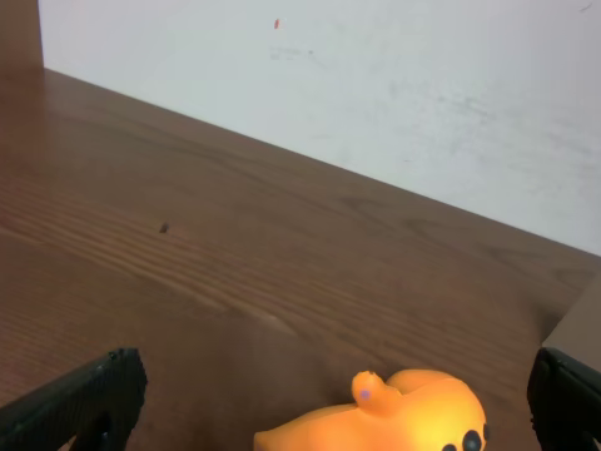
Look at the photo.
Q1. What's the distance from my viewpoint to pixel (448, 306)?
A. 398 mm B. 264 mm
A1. A

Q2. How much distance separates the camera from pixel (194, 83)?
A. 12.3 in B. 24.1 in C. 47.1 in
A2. B

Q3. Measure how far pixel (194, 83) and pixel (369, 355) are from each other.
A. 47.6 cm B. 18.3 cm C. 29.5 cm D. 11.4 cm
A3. A

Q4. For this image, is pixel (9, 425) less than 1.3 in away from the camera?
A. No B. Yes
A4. A

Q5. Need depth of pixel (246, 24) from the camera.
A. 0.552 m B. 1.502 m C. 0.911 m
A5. A

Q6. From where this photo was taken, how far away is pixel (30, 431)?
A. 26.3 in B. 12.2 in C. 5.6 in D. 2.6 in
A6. D

